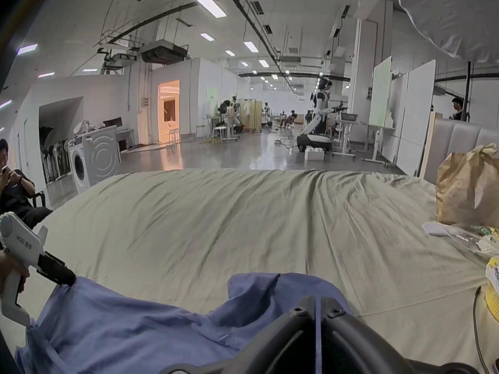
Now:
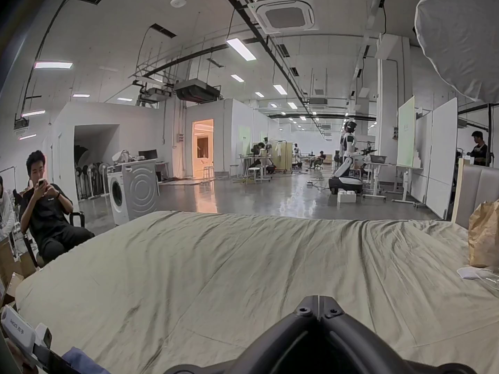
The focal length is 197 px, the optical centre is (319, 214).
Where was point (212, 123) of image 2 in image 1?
[179, 85]
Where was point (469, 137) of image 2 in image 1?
[447, 103]
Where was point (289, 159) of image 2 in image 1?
[258, 118]
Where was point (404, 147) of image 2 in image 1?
[377, 106]
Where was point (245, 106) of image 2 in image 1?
[214, 66]
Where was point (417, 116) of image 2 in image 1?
[393, 77]
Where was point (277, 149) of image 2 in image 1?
[246, 107]
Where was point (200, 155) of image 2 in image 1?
[167, 118]
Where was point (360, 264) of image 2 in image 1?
[306, 213]
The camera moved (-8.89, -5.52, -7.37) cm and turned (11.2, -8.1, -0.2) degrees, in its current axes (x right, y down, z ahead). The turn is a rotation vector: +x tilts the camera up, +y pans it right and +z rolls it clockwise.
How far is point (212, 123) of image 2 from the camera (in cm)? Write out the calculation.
In image 1: (179, 85)
Lens distortion: too large to triangulate
Estimated depth ≈ 615.6 cm
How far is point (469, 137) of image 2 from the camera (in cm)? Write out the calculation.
In image 1: (447, 103)
Lens distortion: too large to triangulate
Estimated depth ≈ 668.2 cm
